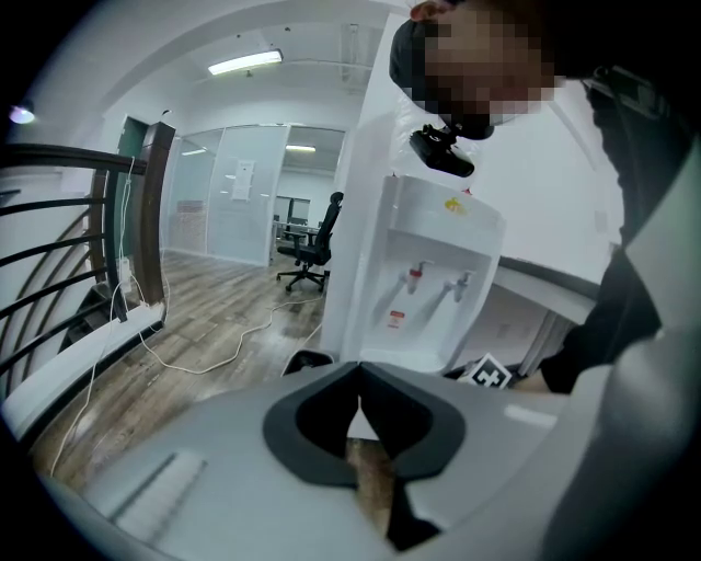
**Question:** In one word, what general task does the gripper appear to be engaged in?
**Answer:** Approaching

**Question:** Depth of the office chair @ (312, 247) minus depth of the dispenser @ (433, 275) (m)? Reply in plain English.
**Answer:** The range offset of the office chair @ (312, 247) beyond the dispenser @ (433, 275) is 1.54 m.

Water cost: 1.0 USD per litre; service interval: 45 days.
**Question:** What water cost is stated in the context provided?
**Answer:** The stated water cost is 1.0 USD per litre.

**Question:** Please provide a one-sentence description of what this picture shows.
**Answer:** A fisheye view past a grey and black gripper shows a white water dispenser with two taps, a person leaning in at the right with a pixelated face, and an office area with a black swivel chair and wood-look flooring in the background.

